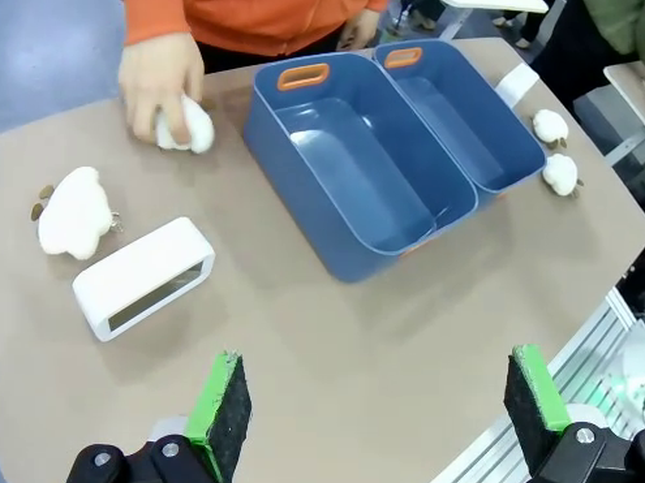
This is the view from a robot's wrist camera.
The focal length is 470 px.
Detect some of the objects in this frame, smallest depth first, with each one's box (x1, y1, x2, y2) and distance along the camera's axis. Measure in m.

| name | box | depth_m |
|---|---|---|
| white rectangular box | [73, 217, 215, 341] | 0.364 |
| blue plastic storage bin | [244, 53, 477, 283] | 0.636 |
| blue plastic storage bin | [374, 39, 546, 206] | 0.776 |

